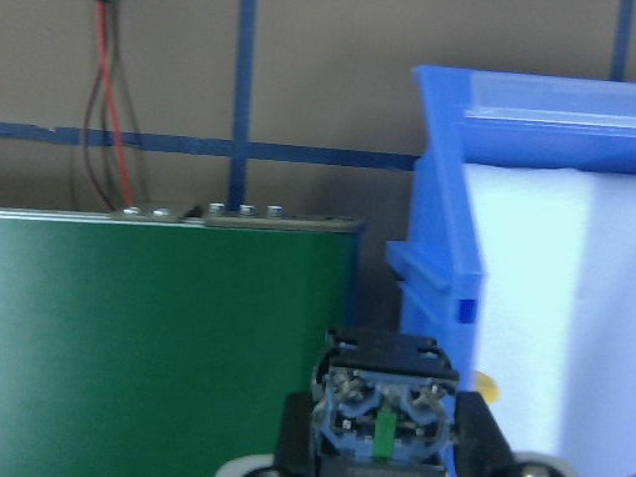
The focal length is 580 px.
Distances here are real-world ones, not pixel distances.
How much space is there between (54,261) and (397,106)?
208 mm

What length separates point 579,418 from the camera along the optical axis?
0.361m

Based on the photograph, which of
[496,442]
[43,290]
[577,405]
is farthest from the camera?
[577,405]

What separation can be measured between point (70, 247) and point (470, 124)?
204 millimetres

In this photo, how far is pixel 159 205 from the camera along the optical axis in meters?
0.339

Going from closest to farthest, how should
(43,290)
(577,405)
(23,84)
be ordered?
1. (43,290)
2. (23,84)
3. (577,405)

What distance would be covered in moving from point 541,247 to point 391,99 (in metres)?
0.126

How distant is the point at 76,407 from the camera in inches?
11.48

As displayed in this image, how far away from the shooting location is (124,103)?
1.102ft

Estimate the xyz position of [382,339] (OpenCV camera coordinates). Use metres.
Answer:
(0.019, 0.029, 0.166)

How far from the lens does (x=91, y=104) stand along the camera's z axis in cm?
33.4

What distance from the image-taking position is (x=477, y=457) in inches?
5.09

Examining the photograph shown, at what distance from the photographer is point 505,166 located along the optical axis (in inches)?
13.13

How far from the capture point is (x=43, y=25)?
325 millimetres

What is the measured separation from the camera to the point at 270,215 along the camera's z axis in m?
0.294

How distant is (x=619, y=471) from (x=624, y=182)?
0.186 meters

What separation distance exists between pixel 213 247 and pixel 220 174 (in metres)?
0.078

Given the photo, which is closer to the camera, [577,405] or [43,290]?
[43,290]

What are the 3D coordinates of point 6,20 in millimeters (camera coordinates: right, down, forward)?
(-173, -121, 323)

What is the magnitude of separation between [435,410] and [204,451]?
0.618 ft

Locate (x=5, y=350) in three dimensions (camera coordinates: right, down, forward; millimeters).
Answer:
(-150, 54, 285)

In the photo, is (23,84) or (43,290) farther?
(23,84)
